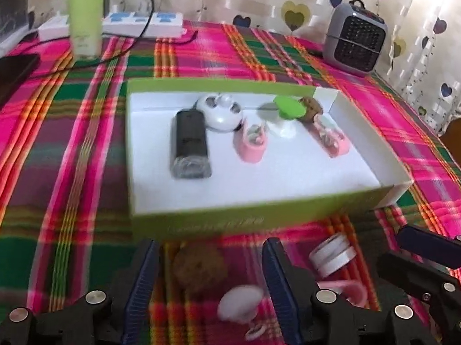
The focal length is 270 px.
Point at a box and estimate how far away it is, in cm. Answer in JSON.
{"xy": [296, 185], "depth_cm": 21.8}
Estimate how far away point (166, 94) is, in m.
0.24
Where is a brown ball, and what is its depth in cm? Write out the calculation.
Pixel: (199, 264)
Edge pixels: (176, 280), (220, 253)
Apparent span = √((220 - 176)² + (280 - 253)²) = 52 px
Actual span ≈ 2.9 cm
Depth = focal length · actual span / apparent span = 270 · 2.9 / 52 = 15.1 cm
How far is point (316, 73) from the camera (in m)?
0.40
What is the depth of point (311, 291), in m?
0.08
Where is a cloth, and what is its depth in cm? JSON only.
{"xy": [11, 217], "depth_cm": 15.5}
